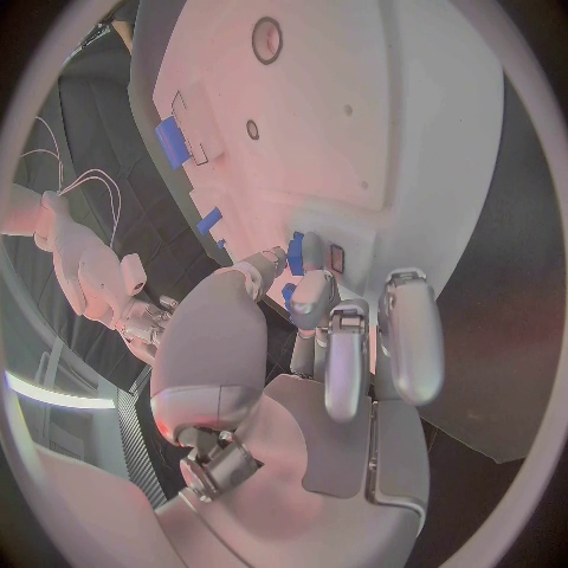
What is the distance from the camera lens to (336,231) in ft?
0.35

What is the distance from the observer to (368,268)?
0.10m

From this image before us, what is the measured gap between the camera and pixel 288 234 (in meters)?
0.15

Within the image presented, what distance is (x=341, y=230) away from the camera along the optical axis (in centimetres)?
10.3

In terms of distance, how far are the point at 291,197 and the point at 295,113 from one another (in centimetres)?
5.6

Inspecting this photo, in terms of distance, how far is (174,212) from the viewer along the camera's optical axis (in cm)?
88.1

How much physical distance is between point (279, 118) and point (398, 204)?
78mm

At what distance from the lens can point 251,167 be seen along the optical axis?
0.12 m

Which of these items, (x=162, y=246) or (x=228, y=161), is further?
(x=162, y=246)

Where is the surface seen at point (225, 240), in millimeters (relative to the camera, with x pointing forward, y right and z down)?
(282, -115, -67)

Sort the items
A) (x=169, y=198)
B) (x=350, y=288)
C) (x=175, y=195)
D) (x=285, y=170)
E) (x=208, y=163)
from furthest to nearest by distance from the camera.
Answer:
1. (x=169, y=198)
2. (x=175, y=195)
3. (x=208, y=163)
4. (x=350, y=288)
5. (x=285, y=170)

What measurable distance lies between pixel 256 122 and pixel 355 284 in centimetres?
12.3

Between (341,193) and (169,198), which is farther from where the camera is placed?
(169,198)

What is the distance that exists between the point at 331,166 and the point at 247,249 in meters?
0.20

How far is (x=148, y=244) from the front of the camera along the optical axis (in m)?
0.80

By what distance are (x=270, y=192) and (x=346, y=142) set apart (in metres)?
0.08

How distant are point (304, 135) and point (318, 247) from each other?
0.209 ft

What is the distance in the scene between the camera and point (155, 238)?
832 mm

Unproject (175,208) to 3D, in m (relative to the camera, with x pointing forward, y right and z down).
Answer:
(0.879, -0.747, -0.411)

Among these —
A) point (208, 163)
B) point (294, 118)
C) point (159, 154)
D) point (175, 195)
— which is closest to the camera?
point (294, 118)

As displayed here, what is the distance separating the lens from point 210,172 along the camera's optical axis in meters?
0.19

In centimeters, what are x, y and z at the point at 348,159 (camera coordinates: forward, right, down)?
(6.8, 3.1, -5.1)

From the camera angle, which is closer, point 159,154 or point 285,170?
point 285,170
